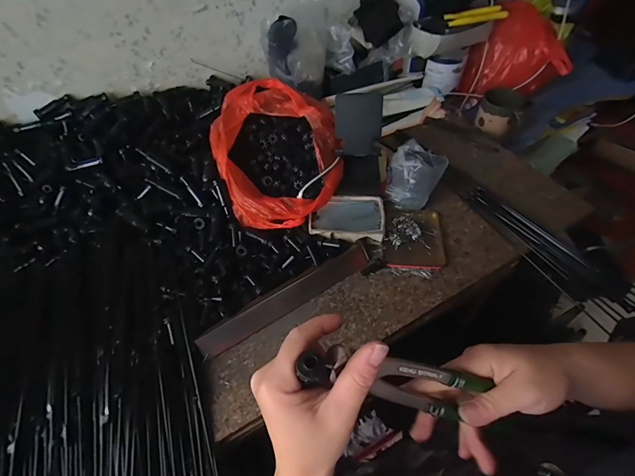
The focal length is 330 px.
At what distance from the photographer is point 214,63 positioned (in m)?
0.722

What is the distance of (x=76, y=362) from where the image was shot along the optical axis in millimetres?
417

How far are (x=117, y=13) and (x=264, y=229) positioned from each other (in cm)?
47.3

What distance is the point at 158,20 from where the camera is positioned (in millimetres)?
624

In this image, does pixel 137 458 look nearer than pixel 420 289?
Yes

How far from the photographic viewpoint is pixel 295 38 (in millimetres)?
665

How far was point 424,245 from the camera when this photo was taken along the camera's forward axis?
561 mm

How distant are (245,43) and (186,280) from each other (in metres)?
0.548

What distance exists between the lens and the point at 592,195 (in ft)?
4.197

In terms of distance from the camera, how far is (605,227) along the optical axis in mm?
1313

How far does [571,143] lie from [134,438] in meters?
1.226

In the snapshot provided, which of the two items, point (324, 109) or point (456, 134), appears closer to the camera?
point (324, 109)

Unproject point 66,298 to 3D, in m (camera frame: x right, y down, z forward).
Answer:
(-0.354, 0.086, 0.462)

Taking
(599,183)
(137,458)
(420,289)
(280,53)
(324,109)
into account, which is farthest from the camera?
(599,183)

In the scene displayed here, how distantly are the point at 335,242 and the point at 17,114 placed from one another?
64.4 cm

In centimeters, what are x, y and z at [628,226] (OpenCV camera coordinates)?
(120.7, -4.3, 127.3)

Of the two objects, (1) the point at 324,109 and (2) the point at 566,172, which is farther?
(2) the point at 566,172

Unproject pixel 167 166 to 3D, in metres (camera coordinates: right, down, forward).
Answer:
(-0.263, -0.126, 0.578)

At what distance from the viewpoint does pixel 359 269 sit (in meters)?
0.544

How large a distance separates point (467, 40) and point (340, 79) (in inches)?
12.31

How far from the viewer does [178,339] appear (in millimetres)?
457

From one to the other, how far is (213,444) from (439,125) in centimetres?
74.1

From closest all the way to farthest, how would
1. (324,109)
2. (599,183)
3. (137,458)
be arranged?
(137,458), (324,109), (599,183)
